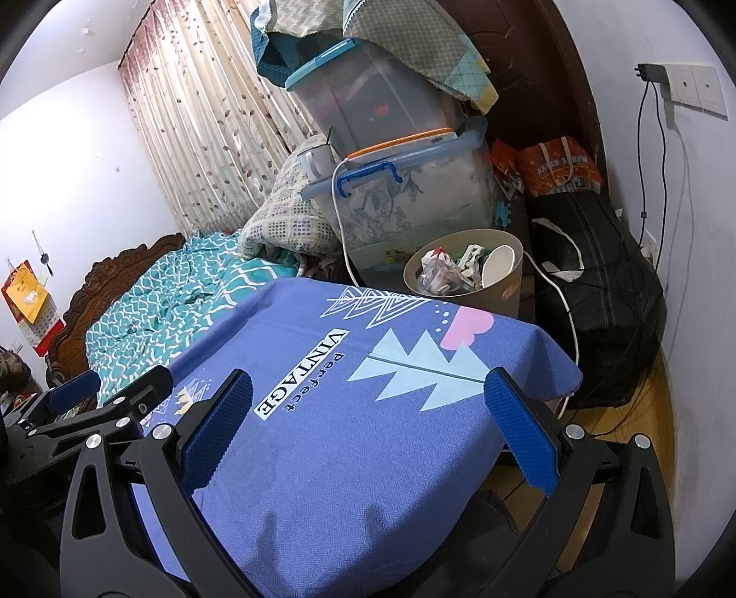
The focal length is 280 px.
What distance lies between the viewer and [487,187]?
0.603 m

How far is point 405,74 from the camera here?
1.532 ft

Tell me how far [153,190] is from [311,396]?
8.879ft

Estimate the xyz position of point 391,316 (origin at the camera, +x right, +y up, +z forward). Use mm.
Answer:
(32, -29, 385)

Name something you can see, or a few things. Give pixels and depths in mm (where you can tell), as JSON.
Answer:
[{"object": "black bag", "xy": [607, 294], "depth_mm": 494}, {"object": "crumpled clear bottle", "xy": [435, 275]}, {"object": "white paper cup", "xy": [497, 266], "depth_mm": 407}]

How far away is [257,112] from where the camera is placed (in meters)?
1.244

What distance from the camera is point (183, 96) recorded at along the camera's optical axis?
1.296 meters

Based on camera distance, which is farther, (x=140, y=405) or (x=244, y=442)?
(x=244, y=442)

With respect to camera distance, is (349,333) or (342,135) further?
(342,135)

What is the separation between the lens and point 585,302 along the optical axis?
0.516 metres

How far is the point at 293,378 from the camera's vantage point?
361 mm

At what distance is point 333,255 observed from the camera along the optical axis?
870 millimetres

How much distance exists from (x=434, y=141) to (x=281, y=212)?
1.628 ft

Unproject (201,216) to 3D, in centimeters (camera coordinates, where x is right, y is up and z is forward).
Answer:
(-139.2, 65.7, 202.0)

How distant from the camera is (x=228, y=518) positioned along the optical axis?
0.645 ft

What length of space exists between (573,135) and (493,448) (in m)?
1.281

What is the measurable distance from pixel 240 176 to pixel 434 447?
1.844 metres
